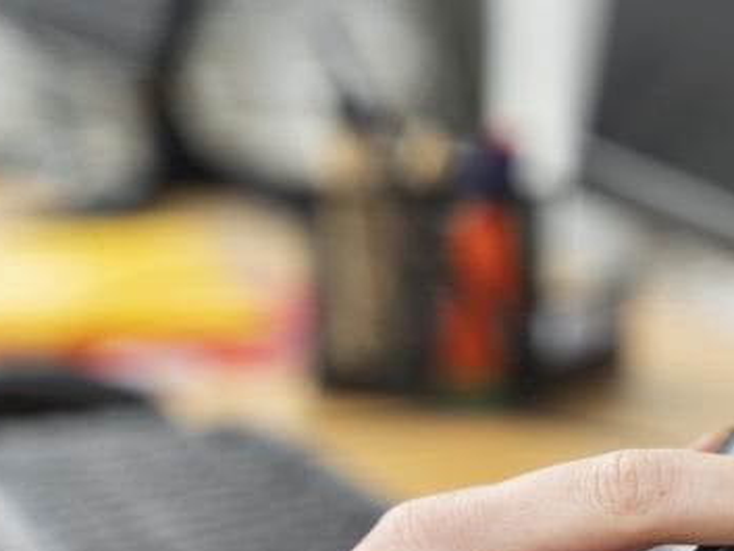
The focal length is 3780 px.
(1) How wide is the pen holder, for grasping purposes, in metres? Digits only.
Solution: 0.11
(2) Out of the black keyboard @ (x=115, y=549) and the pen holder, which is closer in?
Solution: black keyboard
